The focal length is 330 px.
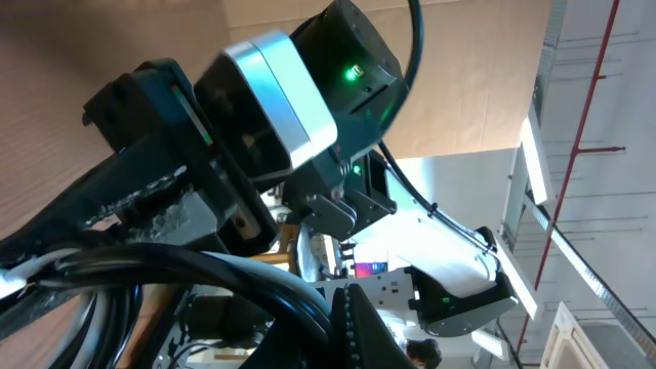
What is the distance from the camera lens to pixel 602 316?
374.1 cm

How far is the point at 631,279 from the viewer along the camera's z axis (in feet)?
12.43

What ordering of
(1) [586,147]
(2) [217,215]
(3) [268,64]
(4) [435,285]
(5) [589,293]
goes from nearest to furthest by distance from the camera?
(3) [268,64] < (2) [217,215] < (4) [435,285] < (1) [586,147] < (5) [589,293]

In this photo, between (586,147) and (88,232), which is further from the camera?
(586,147)

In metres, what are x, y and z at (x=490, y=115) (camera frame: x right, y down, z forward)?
(0.455, -0.198, 0.943)

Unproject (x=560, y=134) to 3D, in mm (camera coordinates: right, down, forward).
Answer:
(2345, -512, 3367)

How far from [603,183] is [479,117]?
3.49m

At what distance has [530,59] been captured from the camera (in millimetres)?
861

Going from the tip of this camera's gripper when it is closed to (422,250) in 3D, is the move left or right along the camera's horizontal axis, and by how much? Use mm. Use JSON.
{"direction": "right", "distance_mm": 90}

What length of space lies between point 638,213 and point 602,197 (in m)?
0.44

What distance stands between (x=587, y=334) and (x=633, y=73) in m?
2.42

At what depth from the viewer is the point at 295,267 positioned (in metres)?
1.93

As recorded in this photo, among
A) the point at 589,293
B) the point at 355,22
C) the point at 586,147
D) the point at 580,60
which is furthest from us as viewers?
the point at 589,293

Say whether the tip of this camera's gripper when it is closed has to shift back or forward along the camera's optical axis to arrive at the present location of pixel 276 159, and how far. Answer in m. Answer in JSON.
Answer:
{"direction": "forward", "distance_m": 0.024}

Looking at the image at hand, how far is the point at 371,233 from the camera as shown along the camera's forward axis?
0.29 metres

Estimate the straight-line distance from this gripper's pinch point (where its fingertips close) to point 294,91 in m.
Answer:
0.07

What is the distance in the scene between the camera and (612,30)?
116.88 inches

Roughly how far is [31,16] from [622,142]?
438.0 cm

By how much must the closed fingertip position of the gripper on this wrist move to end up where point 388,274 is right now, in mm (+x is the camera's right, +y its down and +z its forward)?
(80, 86, 351)

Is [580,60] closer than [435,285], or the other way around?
[435,285]

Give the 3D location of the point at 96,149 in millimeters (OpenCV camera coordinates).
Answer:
(-268, -41, 379)

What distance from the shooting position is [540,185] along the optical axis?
3.16 metres

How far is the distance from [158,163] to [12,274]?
0.06m

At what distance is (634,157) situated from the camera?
3322mm

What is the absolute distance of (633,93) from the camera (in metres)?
3.13

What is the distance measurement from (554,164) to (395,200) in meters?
3.94
